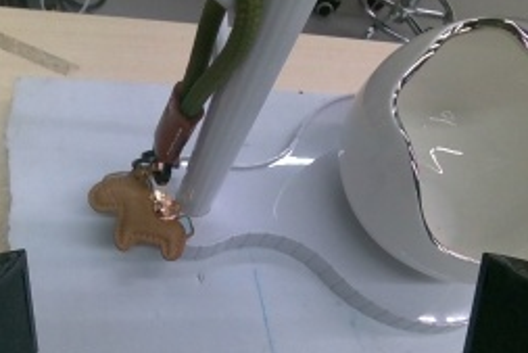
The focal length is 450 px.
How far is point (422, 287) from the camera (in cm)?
26.7
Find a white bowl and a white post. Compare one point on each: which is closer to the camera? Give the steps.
White bowl: pixel (483, 143), depth ≈ 27.2 cm
White post: pixel (236, 103), depth ≈ 17.2 cm
Depths: 17.2 < 27.2
Closer: white post
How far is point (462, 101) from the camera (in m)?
0.264
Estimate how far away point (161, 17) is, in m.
1.243
